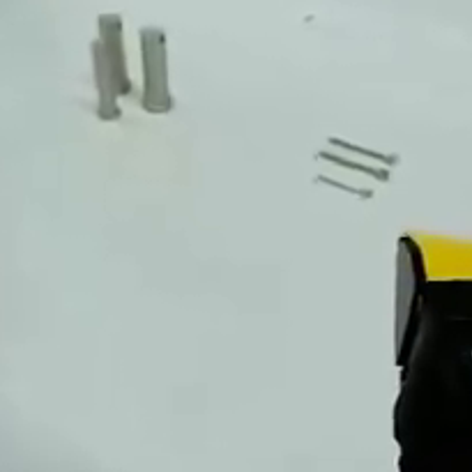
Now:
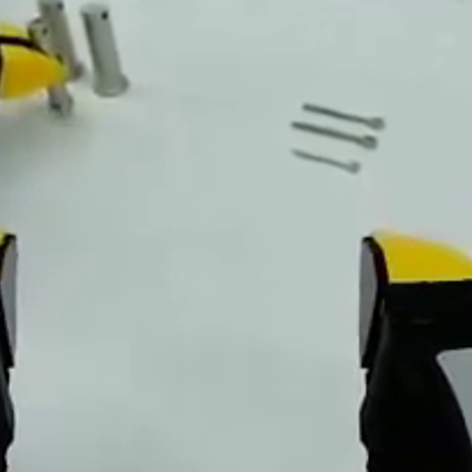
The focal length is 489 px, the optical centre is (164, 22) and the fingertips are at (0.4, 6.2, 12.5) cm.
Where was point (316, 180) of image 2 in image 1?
[335, 205]
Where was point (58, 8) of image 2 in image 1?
[117, 27]
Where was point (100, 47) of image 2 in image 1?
[151, 67]
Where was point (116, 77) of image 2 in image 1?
[163, 95]
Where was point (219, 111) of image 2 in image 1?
[254, 136]
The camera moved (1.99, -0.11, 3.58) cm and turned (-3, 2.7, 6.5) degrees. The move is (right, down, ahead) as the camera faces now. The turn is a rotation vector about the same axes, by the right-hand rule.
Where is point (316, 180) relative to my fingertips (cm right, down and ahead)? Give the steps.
In image 1: (335, 205)
Lens distortion: too large to triangulate
Depth by eye ≈ 24.1 cm
Right of the camera ≈ 8.0 cm
Down from the camera ≈ 8.4 cm
From the fingertips = (right, down, depth) - fingertips = (8.0, 8.4, 24.1) - (0.4, 6.2, 12.5) = (7.6, 2.2, 11.6) cm
Would closing now pinch that exact spot? no
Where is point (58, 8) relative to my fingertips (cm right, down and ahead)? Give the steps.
In image 1: (117, 27)
Lens distortion: small
With the camera's turn undone = (117, 27) rotated by (3, -2.7, -6.5) degrees = (93, 8)
Parallax in x = 93 - 58 = 35 px
Pixels from centre = 93 - 164 = -71 px
Depth = (focal length × move right - pixels from centre × move ahead) / parallax = (489 × 1.99 - (-71) × 3.58) / 35 = (973.11 - (-254.18)) / 35 = 1227.29 / 35 = 35.1 cm
Right of the camera = (x - centre x) × depth / focal length = (58 - 164) × 35.1 / 489 = -7.6 cm
Down from the camera = (y - centre y) × depth / focal length = (8 - 22) × 35.1 / 489 = -1.0 cm
From the fingertips = (right, down, depth) - fingertips = (-7.6, -1.0, 35.1) - (0.4, 6.2, 12.5) = (-8.0, -7.2, 22.6) cm
Would closing now pinch that exact spot? no
